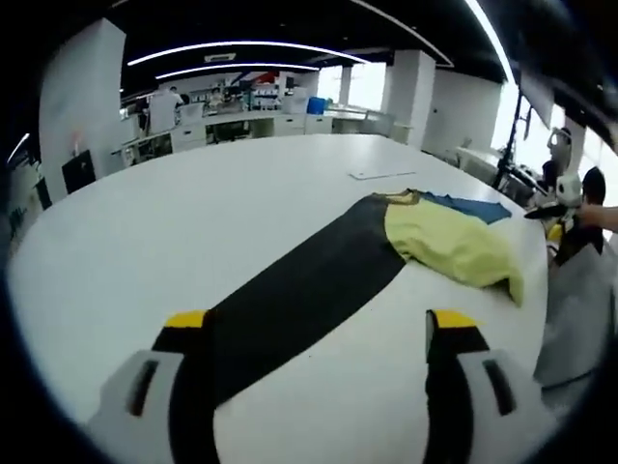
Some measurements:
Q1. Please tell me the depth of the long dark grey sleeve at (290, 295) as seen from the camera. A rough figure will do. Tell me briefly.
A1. Maybe 23 cm.

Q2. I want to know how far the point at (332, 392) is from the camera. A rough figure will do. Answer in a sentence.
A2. It's roughly 14 cm from the lens.

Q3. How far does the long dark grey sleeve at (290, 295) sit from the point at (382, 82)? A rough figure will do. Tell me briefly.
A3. roughly 639 cm

